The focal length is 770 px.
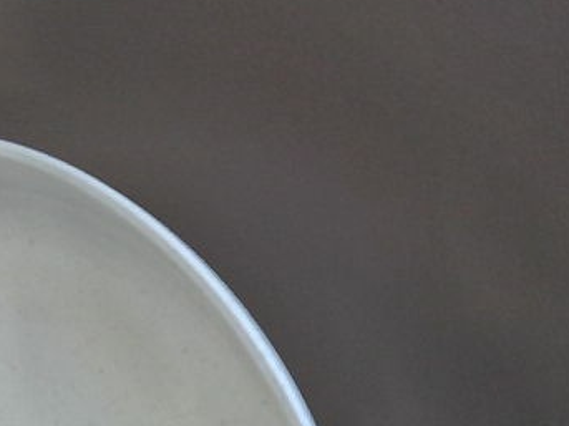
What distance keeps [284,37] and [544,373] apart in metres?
0.09

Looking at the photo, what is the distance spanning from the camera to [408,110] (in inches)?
6.28

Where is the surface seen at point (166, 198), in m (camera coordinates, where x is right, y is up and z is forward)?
(-0.028, 0.004, 0.182)

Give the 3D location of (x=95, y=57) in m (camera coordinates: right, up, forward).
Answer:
(-0.045, 0.037, 0.182)

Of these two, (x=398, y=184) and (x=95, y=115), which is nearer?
(x=398, y=184)

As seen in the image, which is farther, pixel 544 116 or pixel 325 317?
pixel 325 317

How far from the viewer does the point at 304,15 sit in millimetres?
163

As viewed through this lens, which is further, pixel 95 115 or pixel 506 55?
pixel 95 115

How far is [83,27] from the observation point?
0.594 ft

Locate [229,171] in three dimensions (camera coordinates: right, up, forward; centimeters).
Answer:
(-1.3, 0.9, 17.5)

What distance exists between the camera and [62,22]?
18.3cm

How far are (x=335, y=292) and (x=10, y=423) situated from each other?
9.1 cm

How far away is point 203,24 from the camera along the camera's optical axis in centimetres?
17.1

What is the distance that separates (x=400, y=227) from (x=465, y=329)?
25mm

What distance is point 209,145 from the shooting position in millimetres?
176

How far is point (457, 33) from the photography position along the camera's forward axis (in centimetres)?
15.4

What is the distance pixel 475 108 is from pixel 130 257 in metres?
0.08

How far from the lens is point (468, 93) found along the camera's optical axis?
155 mm

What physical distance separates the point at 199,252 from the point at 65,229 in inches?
1.22

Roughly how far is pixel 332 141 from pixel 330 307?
0.04 metres

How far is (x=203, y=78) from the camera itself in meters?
0.17
